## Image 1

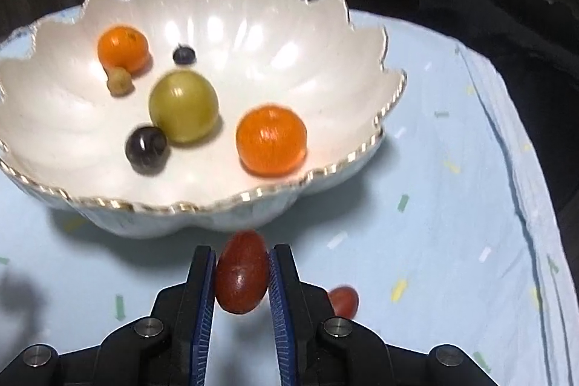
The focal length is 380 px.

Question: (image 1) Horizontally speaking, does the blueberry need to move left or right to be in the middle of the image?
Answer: right

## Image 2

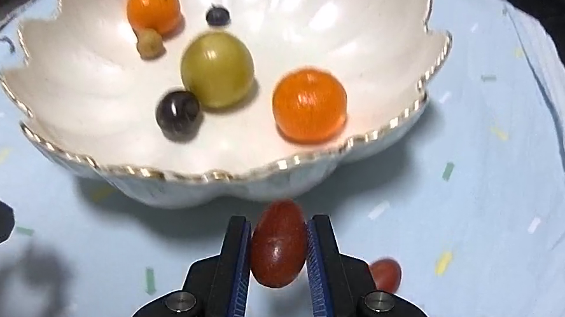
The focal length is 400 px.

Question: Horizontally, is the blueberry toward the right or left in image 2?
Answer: left

